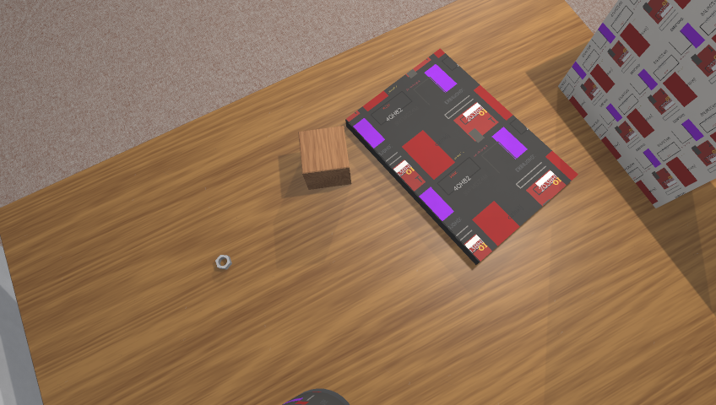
true distance the book at 459,153 to pixel 29,261 - 22.1 inches
the block at 324,158 depth estimate - 20.7 inches
pixel 393,271 distance from viewpoint - 21.1 inches
the book at 459,153 z-depth - 22.1 inches
